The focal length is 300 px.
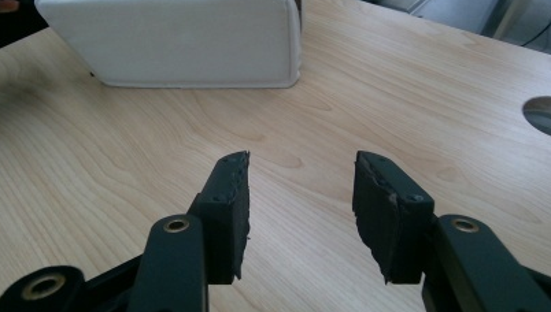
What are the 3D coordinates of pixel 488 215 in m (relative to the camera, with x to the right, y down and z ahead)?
(0.138, 0.039, 0.190)

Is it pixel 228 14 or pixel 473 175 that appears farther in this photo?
pixel 228 14

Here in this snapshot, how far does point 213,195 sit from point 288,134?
175 mm

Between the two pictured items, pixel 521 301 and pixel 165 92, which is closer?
pixel 521 301

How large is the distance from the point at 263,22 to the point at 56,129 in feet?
0.711

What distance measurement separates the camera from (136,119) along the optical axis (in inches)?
10.86

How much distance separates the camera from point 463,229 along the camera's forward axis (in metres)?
0.068

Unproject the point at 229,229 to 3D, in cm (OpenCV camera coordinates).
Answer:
(-1.2, 1.9, 7.5)

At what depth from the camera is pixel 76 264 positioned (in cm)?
19.5

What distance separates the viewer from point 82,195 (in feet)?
0.753

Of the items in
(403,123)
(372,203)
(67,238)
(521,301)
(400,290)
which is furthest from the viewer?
(403,123)

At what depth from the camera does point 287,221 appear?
201 millimetres

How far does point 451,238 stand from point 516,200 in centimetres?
17.8

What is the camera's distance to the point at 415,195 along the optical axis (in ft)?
0.246

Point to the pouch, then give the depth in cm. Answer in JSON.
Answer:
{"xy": [173, 37], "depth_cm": 25.5}

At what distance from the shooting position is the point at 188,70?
0.921 feet

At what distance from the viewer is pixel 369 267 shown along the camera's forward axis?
0.581ft

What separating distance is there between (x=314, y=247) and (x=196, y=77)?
194mm
